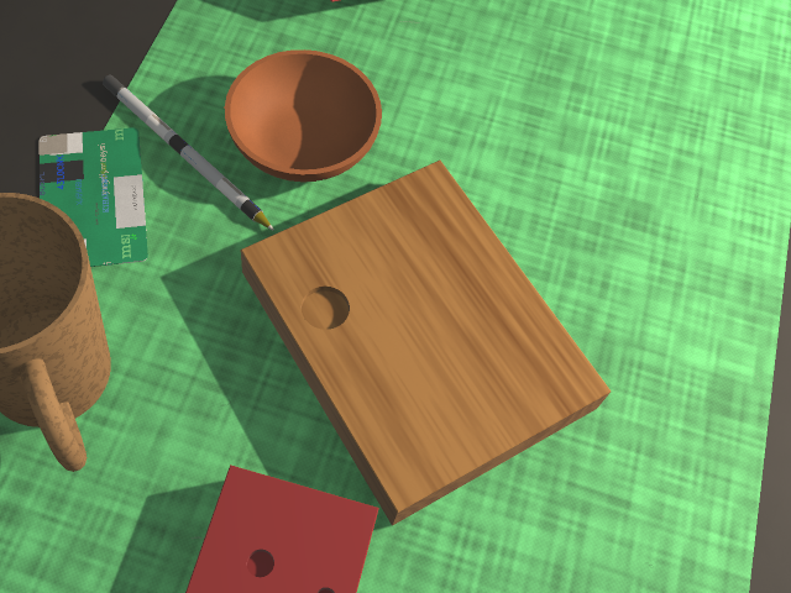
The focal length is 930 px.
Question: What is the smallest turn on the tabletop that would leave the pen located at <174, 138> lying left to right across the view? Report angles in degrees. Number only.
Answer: 43

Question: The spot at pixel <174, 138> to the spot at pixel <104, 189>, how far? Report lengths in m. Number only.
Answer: 0.047

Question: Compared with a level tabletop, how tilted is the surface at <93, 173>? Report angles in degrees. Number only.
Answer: 0

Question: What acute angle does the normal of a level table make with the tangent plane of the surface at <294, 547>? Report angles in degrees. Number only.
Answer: 90

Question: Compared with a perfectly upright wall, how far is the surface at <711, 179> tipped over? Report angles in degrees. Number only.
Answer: 90

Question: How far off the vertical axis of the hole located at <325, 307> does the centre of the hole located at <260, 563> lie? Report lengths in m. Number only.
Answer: 0.123

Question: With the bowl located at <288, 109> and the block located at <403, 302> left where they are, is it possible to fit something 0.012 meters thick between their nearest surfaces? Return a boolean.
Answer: true

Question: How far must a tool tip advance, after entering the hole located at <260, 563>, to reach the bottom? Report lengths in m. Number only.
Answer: 0.004

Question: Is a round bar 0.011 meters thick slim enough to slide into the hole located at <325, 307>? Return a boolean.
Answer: true

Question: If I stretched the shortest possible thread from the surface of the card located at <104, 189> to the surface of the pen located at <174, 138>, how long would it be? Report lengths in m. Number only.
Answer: 0.005

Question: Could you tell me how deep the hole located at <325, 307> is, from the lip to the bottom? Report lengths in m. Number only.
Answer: 0.005

